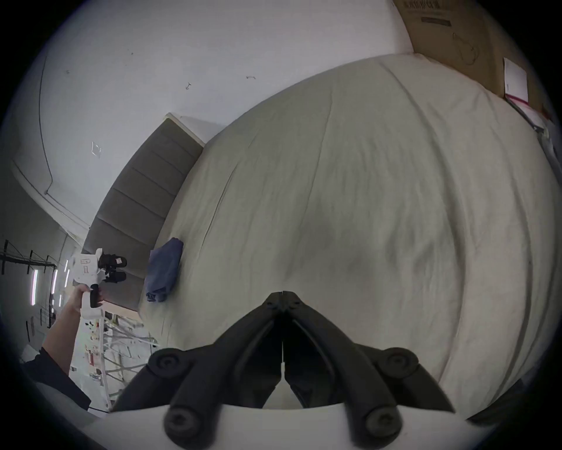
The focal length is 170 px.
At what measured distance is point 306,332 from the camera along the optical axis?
0.221 feet

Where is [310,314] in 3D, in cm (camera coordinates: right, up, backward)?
(1.6, -4.7, -7.9)

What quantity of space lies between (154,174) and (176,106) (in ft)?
1.698

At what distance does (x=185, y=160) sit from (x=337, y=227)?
1.043 metres

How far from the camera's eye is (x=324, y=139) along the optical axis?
0.318 meters

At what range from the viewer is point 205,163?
0.747 meters

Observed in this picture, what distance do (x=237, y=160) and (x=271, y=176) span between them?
0.219 m

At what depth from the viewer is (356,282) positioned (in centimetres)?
17.5

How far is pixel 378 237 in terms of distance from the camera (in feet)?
0.599

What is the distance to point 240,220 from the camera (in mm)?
346

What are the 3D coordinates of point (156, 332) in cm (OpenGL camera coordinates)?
(-40.7, -34.8, -36.6)

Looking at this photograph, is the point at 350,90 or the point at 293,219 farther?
the point at 350,90

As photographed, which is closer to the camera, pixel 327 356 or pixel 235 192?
pixel 327 356

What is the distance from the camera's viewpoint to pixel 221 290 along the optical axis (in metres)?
0.286

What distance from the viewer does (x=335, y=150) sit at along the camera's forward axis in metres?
0.287

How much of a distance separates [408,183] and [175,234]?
27.26 inches

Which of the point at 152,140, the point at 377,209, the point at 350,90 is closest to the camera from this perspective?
the point at 377,209

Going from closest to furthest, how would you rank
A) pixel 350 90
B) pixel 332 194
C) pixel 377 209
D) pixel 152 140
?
pixel 377 209 → pixel 332 194 → pixel 350 90 → pixel 152 140

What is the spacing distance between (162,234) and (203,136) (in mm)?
771

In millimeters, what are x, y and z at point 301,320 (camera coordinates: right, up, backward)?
(10, -48, -75)

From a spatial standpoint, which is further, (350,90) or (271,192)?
(350,90)

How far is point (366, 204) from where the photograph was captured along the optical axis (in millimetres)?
210

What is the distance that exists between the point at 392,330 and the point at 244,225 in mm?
301
